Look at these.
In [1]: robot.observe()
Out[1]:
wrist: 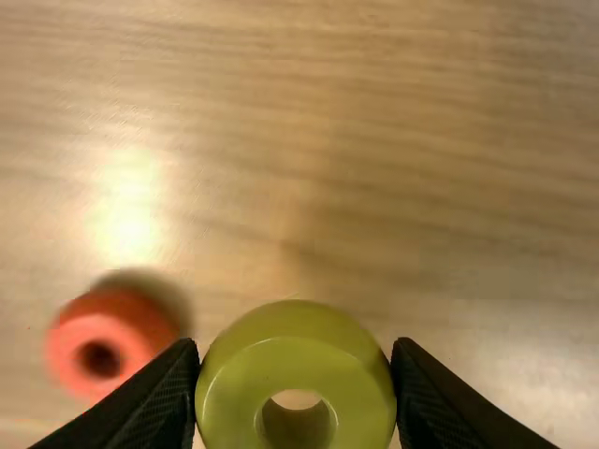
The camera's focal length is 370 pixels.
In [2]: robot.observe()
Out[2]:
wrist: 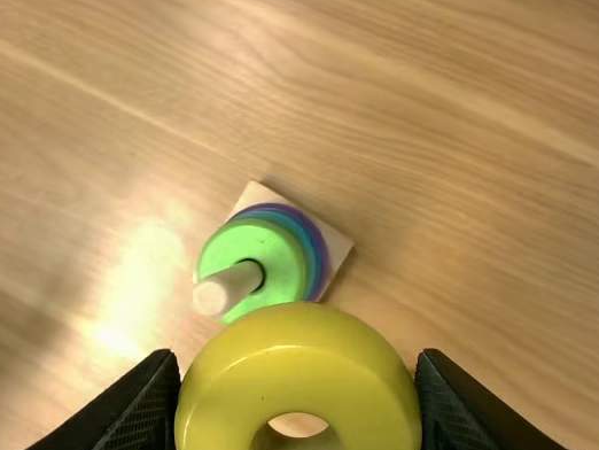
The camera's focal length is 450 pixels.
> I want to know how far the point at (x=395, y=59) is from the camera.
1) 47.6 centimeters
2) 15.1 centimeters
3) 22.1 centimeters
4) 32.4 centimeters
4)
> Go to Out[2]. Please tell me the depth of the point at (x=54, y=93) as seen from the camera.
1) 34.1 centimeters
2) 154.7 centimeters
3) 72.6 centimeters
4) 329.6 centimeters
1)
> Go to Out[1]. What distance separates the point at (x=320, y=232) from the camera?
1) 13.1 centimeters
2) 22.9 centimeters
1)
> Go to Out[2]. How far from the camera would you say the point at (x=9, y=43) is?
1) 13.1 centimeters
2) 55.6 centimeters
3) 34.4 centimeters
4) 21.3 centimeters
3)
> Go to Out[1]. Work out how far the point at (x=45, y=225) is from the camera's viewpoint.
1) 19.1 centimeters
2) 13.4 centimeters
2)
